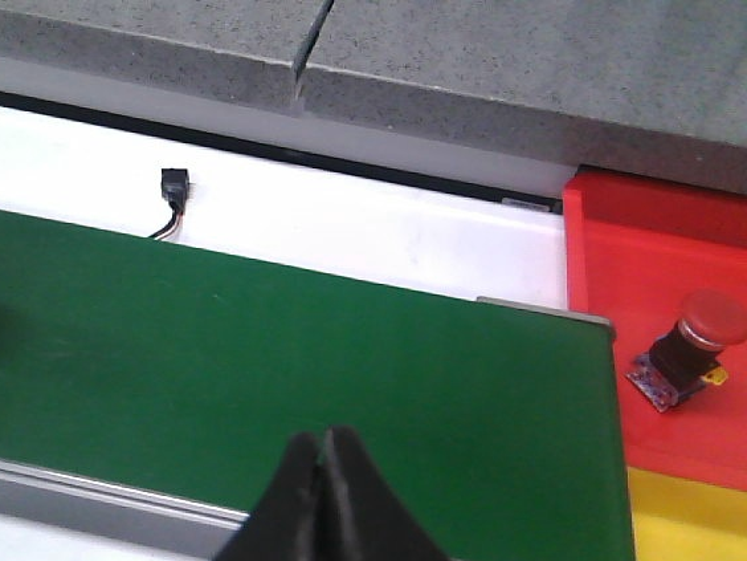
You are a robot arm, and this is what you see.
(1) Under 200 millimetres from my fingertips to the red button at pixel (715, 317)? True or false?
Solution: false
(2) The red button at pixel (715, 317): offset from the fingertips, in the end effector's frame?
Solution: right 216 millimetres; down 65 millimetres; forward 244 millimetres
